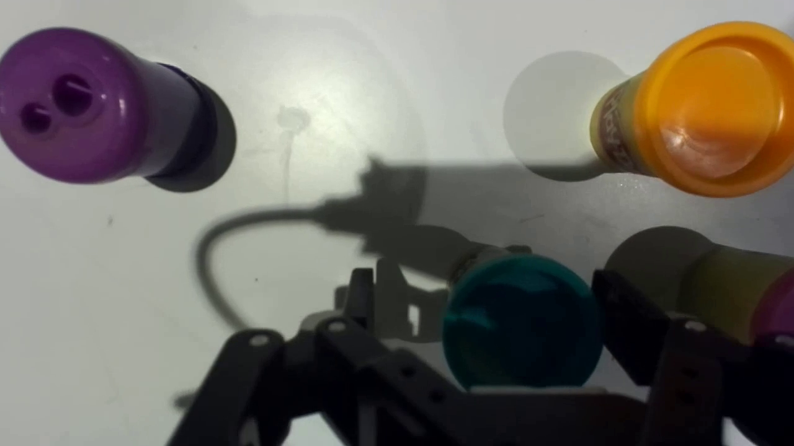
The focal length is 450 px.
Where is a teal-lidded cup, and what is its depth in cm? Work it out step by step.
Pixel: (522, 316)
Opposite edges: (443, 318), (600, 315)
Apparent span = √((600 − 443)² + (318 − 315)²) = 157 px
Real span ≈ 4.8 cm
Distance = focal length × real span / apparent span = 450 × 4.8 / 157 = 13.8 cm
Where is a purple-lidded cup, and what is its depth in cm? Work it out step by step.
Pixel: (108, 115)
Opposite edges: (108, 39), (108, 180)
Apparent span = 180 − 39 = 141 px
Real span ≈ 4.0 cm
Distance = focal length × real span / apparent span = 450 × 4.0 / 141 = 12.8 cm
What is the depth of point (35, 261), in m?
0.193
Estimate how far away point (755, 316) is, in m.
0.148
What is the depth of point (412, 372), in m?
0.093
